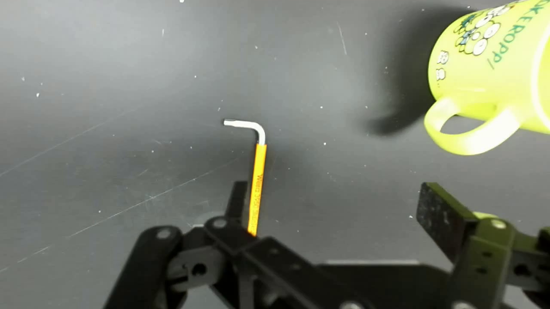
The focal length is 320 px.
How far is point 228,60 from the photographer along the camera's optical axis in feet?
0.784

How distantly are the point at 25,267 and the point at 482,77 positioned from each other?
36.9 centimetres

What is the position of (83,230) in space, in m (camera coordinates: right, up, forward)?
(-0.157, -0.060, 0.257)

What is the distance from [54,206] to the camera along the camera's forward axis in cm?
24.8

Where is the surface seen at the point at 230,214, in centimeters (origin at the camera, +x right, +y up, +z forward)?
(-1.8, -2.3, 12.5)

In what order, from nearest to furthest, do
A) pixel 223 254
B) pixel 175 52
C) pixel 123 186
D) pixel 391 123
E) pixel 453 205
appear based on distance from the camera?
pixel 223 254, pixel 453 205, pixel 175 52, pixel 123 186, pixel 391 123

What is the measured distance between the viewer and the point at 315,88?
0.255 meters

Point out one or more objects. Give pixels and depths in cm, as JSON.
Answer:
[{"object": "mug", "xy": [485, 73], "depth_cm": 20.0}, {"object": "black table", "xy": [129, 64], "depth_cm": 22.9}]

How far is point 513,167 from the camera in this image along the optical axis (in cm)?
30.6

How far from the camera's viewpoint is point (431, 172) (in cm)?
29.3

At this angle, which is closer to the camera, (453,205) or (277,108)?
(453,205)

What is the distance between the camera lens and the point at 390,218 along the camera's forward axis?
0.982ft

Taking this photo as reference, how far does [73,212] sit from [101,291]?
0.252 ft

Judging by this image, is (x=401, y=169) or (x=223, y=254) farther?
(x=401, y=169)

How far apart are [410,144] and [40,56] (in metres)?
0.296

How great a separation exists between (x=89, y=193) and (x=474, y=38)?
0.304 m

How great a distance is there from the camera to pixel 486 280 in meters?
0.080

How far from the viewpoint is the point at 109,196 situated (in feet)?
0.829
